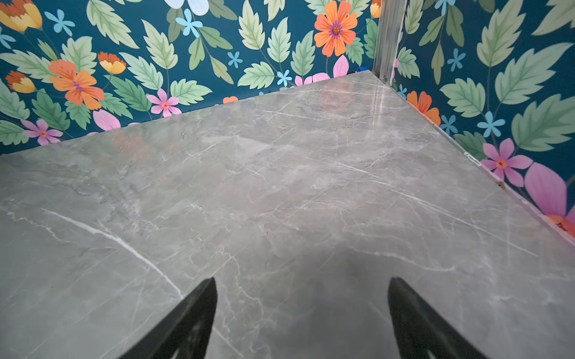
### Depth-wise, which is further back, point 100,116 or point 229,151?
Point 100,116.

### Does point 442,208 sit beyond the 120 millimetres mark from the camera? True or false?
True.

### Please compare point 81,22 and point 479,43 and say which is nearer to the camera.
Point 479,43.

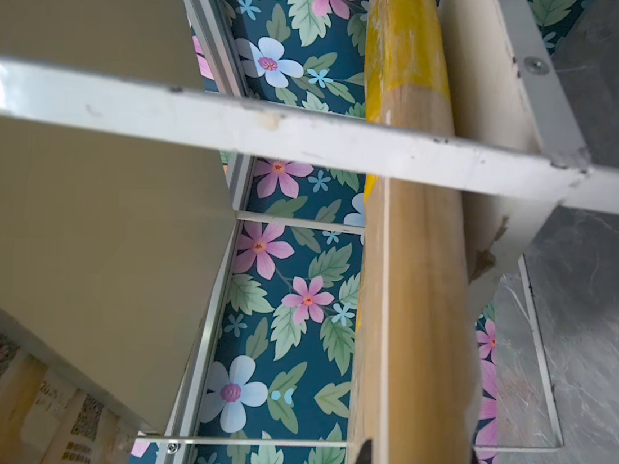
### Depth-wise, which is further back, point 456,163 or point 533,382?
Point 533,382.

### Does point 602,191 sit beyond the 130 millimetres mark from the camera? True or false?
False.

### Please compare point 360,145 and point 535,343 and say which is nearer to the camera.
Point 360,145.

